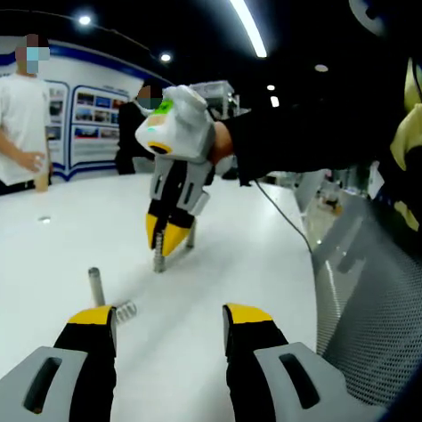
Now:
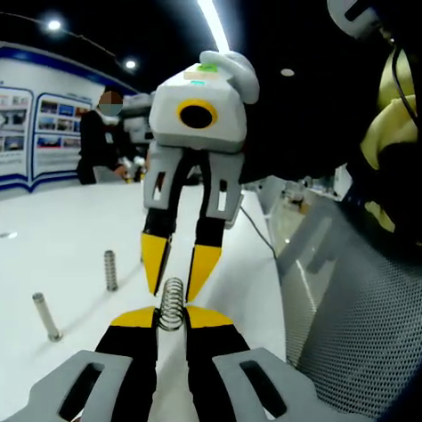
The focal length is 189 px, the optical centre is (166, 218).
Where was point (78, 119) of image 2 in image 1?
[116, 111]
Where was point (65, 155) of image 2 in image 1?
[103, 145]
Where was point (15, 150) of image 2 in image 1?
[52, 140]
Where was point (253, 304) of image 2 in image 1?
[289, 292]
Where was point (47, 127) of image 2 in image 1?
[84, 118]
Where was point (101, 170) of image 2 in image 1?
[141, 161]
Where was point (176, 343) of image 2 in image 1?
[220, 322]
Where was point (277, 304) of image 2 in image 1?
[311, 295]
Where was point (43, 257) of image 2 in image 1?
[88, 239]
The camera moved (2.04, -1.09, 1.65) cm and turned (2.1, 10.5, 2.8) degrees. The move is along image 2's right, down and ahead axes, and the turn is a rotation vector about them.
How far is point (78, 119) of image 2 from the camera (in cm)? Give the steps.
Match in image 1: (116, 111)
Lens distortion: too large to triangulate
Depth by eye ≈ 221.2 cm
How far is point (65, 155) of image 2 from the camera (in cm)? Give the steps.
Match in image 1: (103, 145)
Lens distortion: too large to triangulate
Depth by eye ≈ 219.0 cm
